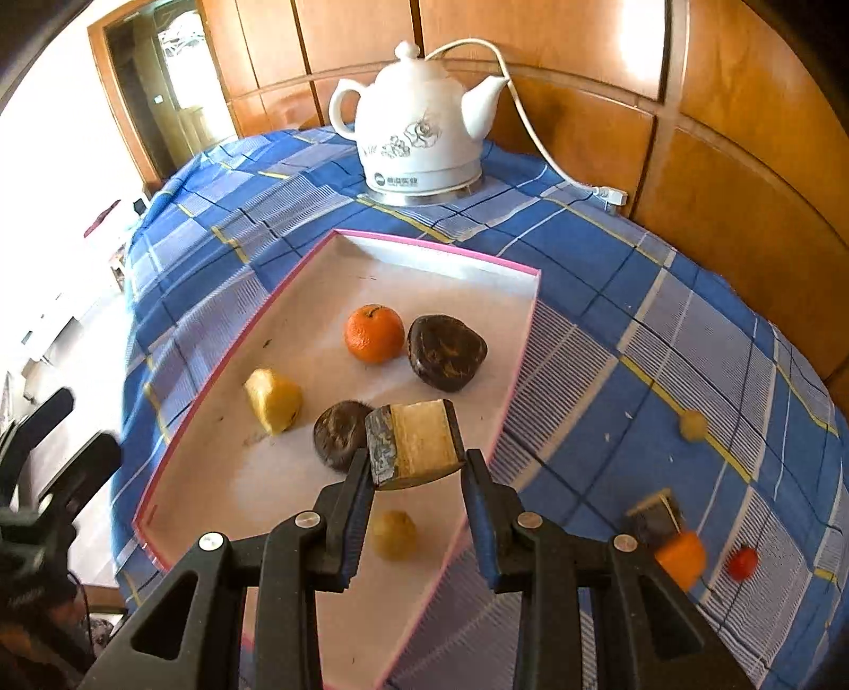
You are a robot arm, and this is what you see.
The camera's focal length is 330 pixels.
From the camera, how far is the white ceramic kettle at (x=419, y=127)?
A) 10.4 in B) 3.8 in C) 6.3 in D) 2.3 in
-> A
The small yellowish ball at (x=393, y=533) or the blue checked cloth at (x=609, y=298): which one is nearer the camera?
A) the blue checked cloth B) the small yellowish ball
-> B
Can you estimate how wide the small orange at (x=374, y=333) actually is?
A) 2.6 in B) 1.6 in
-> B
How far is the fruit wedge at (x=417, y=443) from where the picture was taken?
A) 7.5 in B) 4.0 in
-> B
